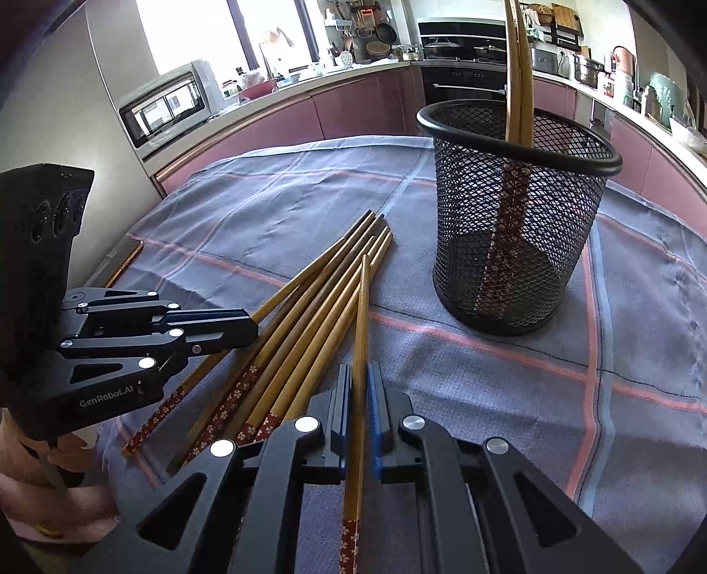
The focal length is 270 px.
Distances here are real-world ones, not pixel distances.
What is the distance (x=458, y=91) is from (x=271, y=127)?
1680mm

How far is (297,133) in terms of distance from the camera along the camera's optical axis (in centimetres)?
86.0

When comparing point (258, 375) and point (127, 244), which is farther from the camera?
point (127, 244)

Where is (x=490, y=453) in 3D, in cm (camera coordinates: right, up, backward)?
(3.8, -4.1, -6.1)

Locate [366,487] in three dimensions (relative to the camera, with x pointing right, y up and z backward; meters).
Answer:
(0.005, -0.075, -0.095)

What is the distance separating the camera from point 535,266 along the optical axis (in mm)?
90

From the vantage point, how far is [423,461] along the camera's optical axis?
0.213 feet

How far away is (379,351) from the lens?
134mm

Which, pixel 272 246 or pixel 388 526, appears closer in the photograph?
pixel 388 526

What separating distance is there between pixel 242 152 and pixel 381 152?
0.635 meters

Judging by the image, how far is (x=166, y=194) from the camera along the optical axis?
52.2 centimetres

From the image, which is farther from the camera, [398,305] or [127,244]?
[127,244]

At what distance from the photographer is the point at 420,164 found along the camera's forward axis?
24.7cm

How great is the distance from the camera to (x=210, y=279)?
0.202 m

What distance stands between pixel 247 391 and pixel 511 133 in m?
0.186

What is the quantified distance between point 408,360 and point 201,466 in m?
0.100

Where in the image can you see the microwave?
(168, 106)

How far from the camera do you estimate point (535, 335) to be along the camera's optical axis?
11.8cm
